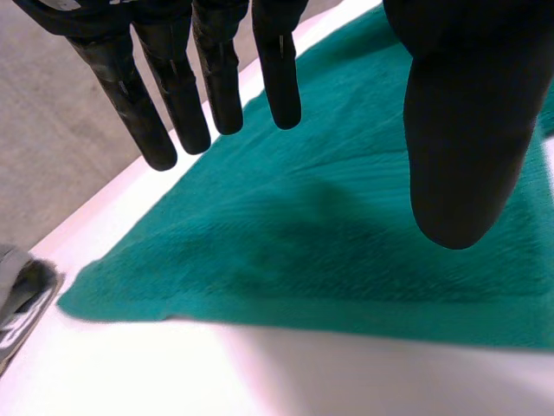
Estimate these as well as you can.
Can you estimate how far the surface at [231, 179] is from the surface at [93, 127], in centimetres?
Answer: Around 47.8cm.
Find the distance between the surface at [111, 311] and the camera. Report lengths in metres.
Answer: Around 0.274m.
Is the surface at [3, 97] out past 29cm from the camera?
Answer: Yes.
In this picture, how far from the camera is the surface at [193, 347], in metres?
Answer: Around 0.200m.
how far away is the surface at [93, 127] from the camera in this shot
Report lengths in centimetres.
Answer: Around 67.1cm.
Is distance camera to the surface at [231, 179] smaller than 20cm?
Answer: No.
